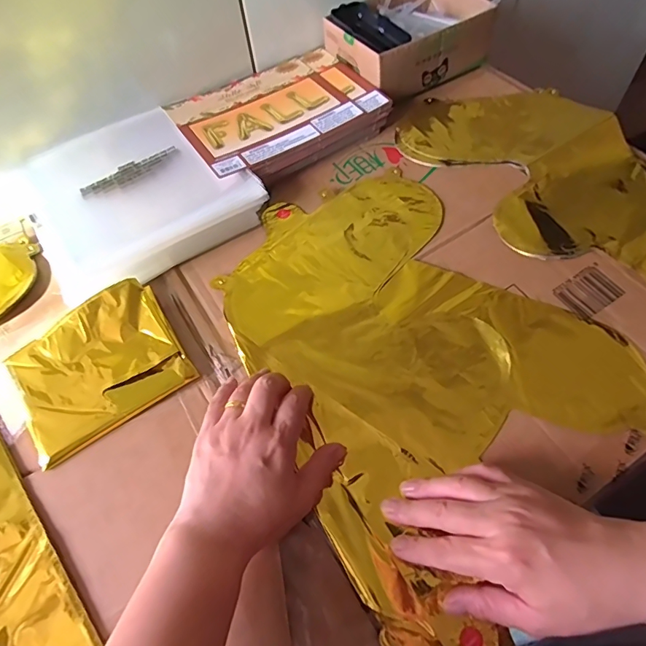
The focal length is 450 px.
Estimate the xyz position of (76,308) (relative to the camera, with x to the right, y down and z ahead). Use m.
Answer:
(-0.235, -0.014, 0.432)

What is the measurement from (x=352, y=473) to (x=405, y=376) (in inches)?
3.71

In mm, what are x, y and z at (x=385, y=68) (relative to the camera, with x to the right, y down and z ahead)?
(75, -304, 543)

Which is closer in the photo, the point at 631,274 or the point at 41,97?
the point at 631,274

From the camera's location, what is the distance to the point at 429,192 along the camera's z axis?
50.3 centimetres

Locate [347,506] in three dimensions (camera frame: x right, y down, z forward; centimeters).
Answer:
(1.9, 13.9, 34.4)

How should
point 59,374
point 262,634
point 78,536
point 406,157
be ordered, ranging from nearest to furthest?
point 262,634 < point 78,536 < point 59,374 < point 406,157

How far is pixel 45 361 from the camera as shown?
0.41 meters

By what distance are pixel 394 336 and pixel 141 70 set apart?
0.44m

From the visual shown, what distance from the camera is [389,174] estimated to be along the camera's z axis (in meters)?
0.52

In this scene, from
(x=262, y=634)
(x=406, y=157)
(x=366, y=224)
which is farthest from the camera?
(x=406, y=157)

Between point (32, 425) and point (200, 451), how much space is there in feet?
0.56

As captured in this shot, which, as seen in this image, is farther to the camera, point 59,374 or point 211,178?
point 211,178

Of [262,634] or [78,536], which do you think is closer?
[262,634]

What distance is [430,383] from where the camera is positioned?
389 mm

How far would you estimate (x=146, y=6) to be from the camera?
50.5 centimetres

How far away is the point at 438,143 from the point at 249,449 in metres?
0.42

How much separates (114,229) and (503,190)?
16.39 inches

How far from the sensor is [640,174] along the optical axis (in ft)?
1.61

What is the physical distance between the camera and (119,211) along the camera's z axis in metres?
0.49

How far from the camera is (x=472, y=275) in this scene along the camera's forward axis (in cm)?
44.5

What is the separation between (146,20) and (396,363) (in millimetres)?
475

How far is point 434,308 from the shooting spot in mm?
423
